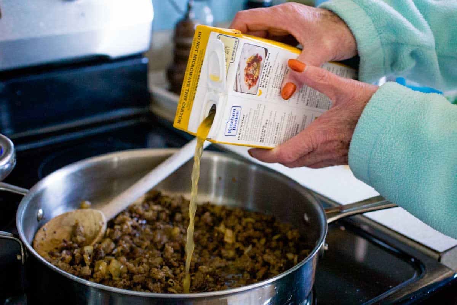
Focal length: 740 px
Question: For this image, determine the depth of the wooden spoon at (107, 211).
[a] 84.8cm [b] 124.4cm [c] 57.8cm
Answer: a

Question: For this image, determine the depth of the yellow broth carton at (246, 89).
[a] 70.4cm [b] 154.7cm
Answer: a

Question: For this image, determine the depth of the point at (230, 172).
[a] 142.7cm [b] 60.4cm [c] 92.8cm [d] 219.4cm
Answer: c

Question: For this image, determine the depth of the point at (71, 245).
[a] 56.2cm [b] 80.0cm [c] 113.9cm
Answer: b

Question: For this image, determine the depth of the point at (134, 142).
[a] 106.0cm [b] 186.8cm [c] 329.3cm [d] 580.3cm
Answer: a

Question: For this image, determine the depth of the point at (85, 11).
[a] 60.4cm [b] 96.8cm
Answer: b

